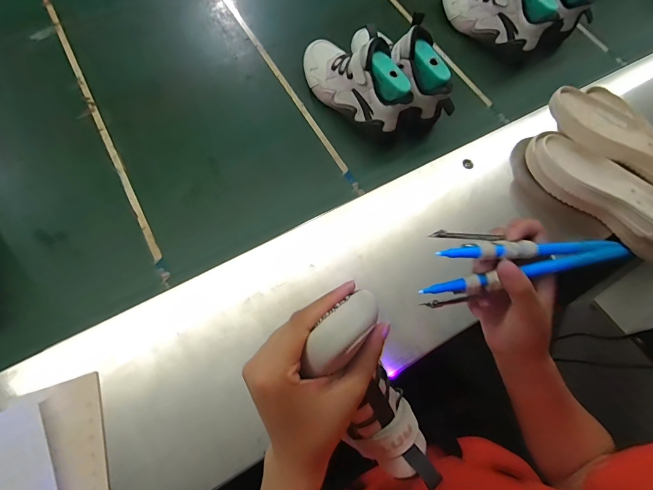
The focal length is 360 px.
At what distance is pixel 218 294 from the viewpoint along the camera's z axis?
477 millimetres

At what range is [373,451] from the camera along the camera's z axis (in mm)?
311

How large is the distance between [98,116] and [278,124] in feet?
0.978

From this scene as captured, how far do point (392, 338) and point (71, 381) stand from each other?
0.383 m

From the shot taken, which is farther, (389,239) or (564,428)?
(389,239)

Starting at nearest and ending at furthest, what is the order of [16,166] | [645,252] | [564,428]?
1. [564,428]
2. [645,252]
3. [16,166]

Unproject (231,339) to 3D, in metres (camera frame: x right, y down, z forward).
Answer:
(-0.118, 0.118, 0.453)

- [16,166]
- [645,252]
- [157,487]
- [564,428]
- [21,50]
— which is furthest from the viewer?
[21,50]

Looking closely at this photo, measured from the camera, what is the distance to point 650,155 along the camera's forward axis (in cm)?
51.9

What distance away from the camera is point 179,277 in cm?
51.4

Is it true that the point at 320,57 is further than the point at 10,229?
Yes

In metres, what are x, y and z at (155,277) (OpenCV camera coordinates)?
(-0.239, 0.045, 0.509)

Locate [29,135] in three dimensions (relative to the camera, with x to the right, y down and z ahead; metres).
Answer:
(-0.496, -0.183, 0.609)

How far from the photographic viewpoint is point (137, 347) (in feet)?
1.469

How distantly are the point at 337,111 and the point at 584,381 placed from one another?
23.99 inches

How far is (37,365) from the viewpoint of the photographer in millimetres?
437

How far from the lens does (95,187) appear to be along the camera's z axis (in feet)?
1.848

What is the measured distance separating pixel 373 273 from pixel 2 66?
74.6cm

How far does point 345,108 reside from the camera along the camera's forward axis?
60.1 centimetres

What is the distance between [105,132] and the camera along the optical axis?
600 mm

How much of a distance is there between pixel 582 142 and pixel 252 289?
0.515m

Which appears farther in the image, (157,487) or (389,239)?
(389,239)

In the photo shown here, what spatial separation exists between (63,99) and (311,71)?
435mm
